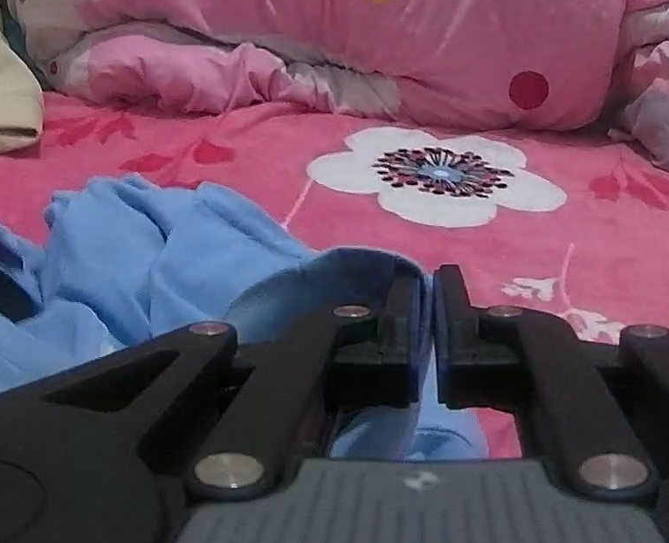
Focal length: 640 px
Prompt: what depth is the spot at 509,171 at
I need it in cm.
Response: Depth: 61.9 cm.

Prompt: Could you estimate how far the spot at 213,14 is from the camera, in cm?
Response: 71.6 cm.

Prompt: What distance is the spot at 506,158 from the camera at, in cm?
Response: That's 65.6 cm.

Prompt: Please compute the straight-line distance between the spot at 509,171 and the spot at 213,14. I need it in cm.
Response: About 38.7 cm, straight-line.

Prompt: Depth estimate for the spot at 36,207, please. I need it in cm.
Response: The depth is 47.4 cm.

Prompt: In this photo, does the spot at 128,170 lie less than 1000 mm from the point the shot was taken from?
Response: Yes

